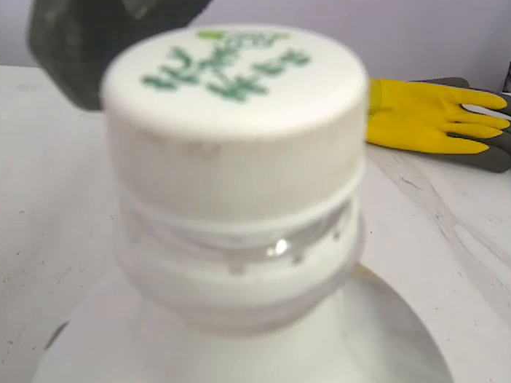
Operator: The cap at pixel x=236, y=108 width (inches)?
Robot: The cap at pixel x=236, y=108: about 1.1 inches.
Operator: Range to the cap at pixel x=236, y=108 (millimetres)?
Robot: 49 millimetres from the camera.
